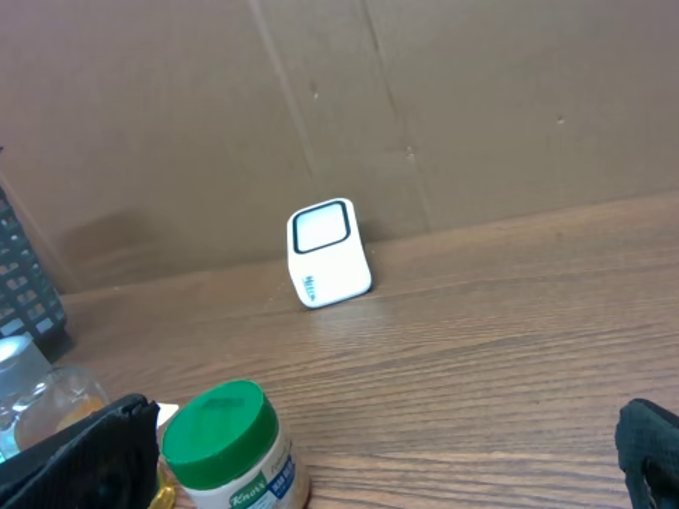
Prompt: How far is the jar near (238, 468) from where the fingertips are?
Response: Roughly 20.6cm.

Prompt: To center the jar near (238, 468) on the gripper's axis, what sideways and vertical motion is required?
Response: Left 9.2cm, down 14.7cm.

